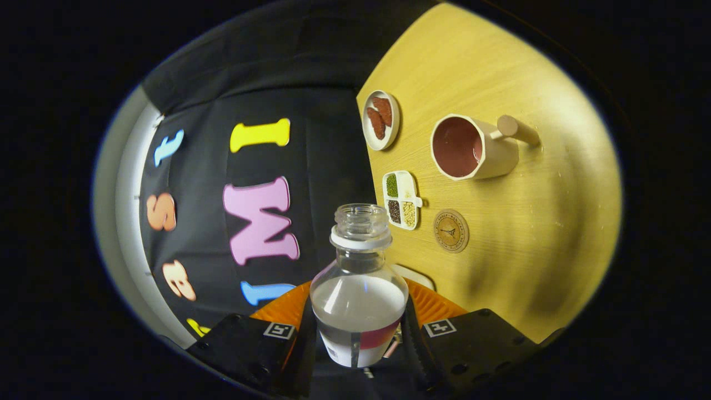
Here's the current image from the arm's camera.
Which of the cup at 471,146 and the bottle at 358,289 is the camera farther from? the cup
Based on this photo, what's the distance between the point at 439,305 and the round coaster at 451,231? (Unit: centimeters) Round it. 24 cm
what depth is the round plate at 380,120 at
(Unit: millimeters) 464 mm
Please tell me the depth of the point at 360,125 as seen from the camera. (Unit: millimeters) 775 mm
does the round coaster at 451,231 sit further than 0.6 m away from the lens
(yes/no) no
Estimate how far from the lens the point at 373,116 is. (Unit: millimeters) 495 mm
